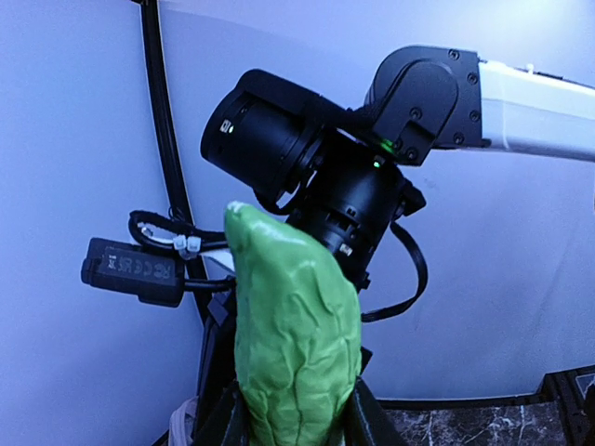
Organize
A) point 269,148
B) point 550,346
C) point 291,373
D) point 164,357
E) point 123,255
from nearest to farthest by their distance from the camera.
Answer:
point 291,373, point 123,255, point 269,148, point 550,346, point 164,357

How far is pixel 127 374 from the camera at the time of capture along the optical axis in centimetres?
50.0

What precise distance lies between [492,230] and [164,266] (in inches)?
18.99

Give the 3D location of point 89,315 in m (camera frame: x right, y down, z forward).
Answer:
(-0.342, 0.156, 0.458)

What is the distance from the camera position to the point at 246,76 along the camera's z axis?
18.1 cm

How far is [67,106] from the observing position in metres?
0.447

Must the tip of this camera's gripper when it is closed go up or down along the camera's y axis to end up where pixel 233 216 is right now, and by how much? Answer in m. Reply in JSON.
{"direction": "up", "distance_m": 0.056}

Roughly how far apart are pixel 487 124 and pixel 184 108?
61.3cm

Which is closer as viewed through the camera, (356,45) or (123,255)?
(123,255)

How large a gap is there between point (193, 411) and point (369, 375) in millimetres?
536

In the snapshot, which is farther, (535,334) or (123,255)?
(535,334)

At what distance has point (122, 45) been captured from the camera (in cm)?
55.3

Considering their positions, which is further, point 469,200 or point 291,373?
point 469,200

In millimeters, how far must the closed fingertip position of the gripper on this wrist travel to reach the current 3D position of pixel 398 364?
562

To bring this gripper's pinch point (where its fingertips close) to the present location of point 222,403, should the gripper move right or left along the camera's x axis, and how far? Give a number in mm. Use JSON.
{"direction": "left", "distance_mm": 21}

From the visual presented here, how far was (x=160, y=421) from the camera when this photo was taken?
53.3 centimetres

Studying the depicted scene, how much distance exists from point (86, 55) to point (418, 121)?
24.75 inches

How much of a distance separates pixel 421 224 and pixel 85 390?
2.065 feet

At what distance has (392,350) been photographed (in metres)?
0.561

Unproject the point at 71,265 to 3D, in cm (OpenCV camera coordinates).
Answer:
(-36.3, 6.8, 44.2)

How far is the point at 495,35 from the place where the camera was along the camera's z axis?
360 mm

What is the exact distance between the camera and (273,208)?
20.7cm

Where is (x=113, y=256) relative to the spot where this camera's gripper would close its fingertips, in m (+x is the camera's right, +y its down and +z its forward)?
(-0.086, -0.038, 0.043)

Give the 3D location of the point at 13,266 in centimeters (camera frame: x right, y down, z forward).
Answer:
(-41.1, 6.3, 34.8)

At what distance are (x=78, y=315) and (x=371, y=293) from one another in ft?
1.701

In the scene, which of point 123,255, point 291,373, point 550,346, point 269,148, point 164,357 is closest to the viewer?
point 291,373

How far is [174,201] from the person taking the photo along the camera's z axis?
26.34 inches
